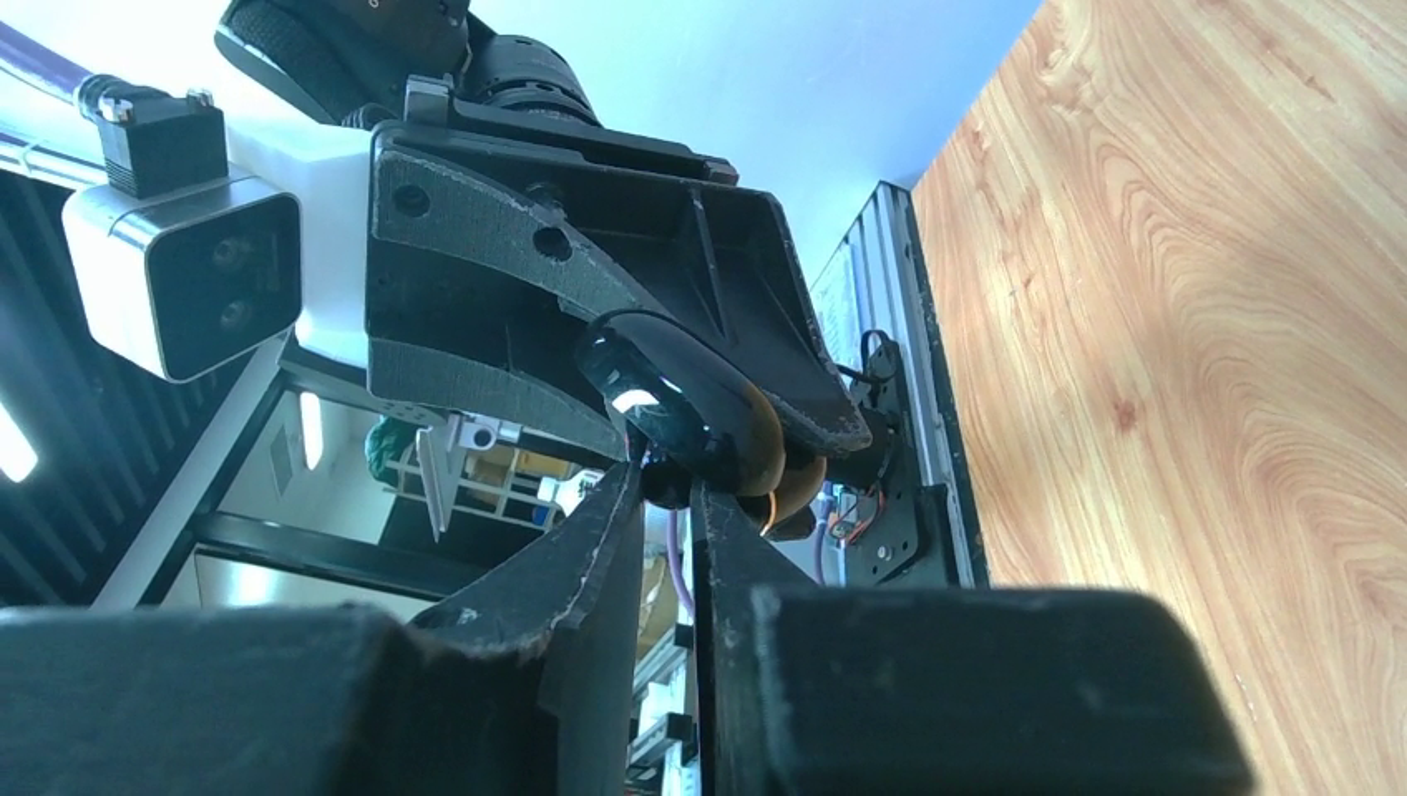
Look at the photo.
Q1. width check, the tiny glossy black earbud at (x=671, y=385) vs 2 inches: is it wider
Return a boolean.
A1. false

Q2. What is the real-world size of the tiny glossy black earbud at (x=671, y=385) at its longest? Report lengths in inches.
A2. 1.9 inches

Q3. Need depth of the tiny glossy black earbud at (x=671, y=385) from the camera. Report lengths in inches.
A3. 5.2 inches

